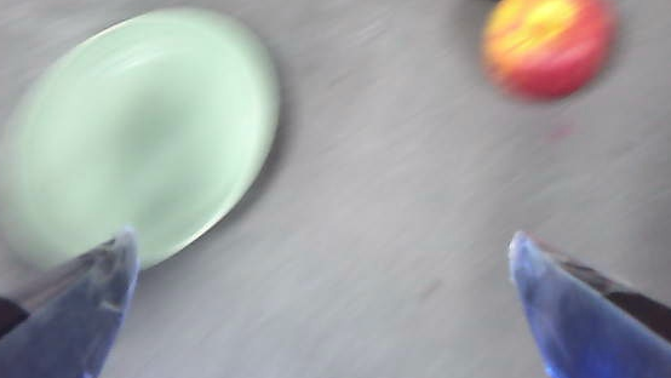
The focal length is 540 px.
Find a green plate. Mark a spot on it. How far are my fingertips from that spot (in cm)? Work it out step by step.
Where the fingertips would meet: at (327, 247), depth ≈ 13.4 cm
Green plate: at (144, 132), depth ≈ 43.6 cm
Ahead = object depth - fingertip depth = 43.6 - 13.4 = 30.2 cm
Right of the fingertips ≈ -14.6 cm
Down from the fingertips ≈ -3.4 cm
Distance = sqrt(ahead^2 + right^2 + down^2) = sqrt(30.2^2 + (-14.6)^2 + (-3.4)^2) = 33.7 cm
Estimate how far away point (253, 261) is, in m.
0.374
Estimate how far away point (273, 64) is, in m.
0.444
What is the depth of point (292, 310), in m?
0.356
